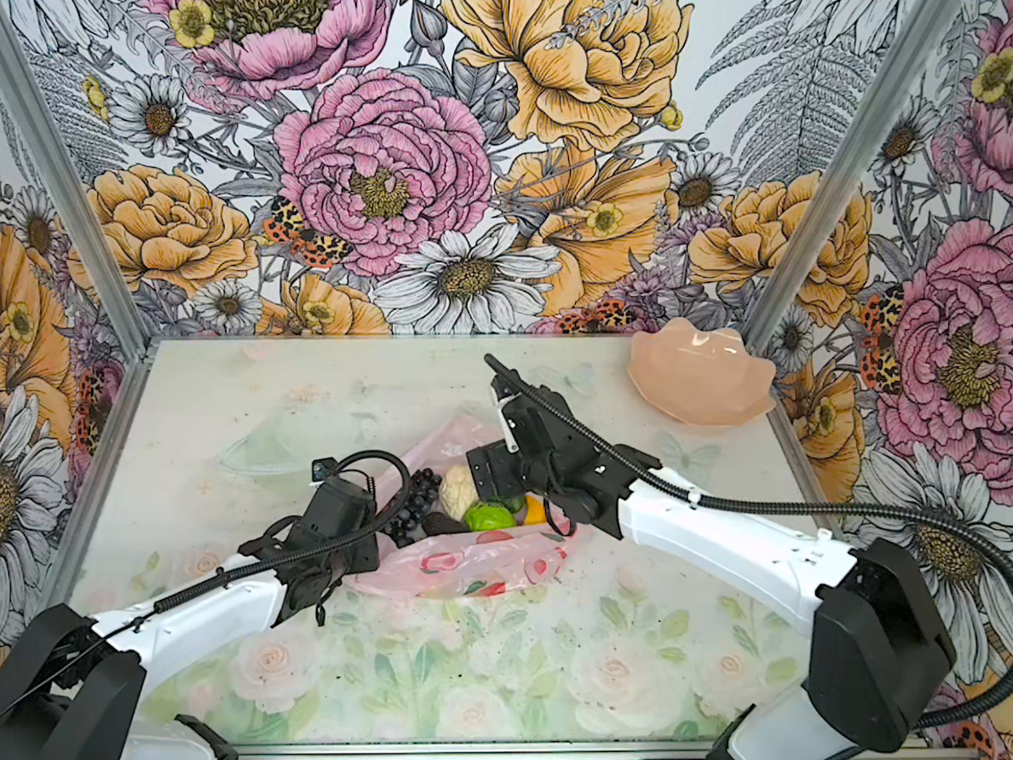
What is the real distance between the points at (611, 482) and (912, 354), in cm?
58.9
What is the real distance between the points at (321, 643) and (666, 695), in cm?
45.5
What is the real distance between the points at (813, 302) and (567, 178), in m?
0.485
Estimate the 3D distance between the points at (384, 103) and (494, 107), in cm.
16.0
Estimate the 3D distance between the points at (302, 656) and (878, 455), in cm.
87.6
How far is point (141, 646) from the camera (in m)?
0.468
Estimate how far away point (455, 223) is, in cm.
108.7
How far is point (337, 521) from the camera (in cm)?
69.5
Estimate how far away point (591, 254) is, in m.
1.133
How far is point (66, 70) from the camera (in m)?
0.893
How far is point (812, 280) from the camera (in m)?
1.109
